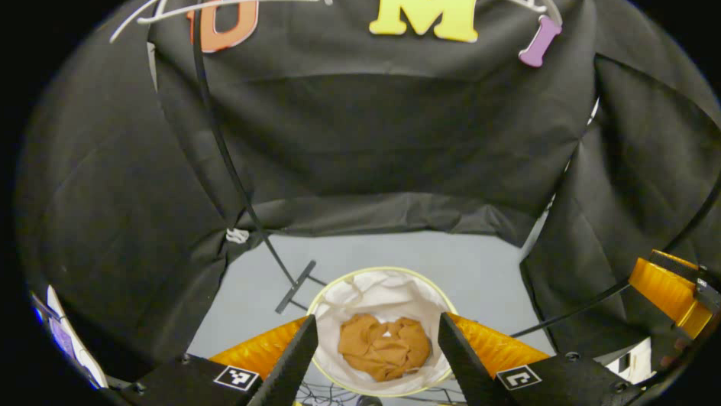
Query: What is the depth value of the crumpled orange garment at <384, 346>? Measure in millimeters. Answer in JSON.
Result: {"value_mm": 603}
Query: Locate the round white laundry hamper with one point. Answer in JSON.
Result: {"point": [383, 272]}
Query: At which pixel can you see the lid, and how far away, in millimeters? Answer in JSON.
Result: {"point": null, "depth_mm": null}
